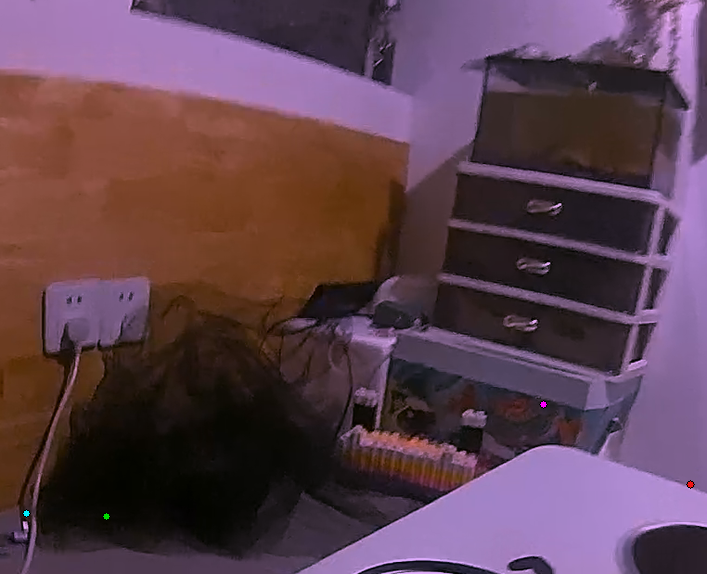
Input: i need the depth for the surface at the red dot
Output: 1028 mm from the camera.
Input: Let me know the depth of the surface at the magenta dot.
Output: 909 mm or so.
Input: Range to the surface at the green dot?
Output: It's about 755 mm away.
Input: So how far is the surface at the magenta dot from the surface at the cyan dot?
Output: It comes to 687 mm.
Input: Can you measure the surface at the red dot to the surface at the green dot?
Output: Around 911 mm, point to point.
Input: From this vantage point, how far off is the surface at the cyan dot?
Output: 735 mm from the camera.
